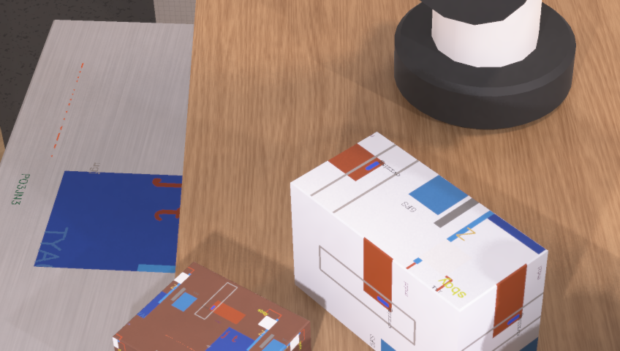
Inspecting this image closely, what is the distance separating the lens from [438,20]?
96.1cm

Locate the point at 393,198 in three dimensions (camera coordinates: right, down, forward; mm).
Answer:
(45, 12, 797)

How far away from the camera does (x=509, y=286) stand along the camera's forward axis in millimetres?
757

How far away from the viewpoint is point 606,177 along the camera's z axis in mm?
928

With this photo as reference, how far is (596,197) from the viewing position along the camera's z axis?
0.91 m

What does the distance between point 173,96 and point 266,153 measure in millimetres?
89

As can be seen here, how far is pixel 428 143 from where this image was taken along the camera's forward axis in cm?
95.6

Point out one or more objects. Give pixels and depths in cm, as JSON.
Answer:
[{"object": "box", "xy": [412, 256], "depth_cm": 76.4}]

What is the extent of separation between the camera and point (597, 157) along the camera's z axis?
3.090 feet

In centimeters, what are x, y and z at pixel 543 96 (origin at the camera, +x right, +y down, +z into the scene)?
(15.1, -5.1, 95.5)

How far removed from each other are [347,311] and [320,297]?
0.02 m

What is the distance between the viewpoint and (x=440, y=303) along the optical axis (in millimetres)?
745

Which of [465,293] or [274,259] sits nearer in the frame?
[465,293]

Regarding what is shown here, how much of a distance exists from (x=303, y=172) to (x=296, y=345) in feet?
0.54

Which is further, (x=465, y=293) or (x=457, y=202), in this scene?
(x=457, y=202)

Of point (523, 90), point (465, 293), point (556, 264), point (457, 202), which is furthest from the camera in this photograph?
point (523, 90)

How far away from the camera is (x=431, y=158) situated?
3.102 feet

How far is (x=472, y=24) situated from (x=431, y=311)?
235 mm
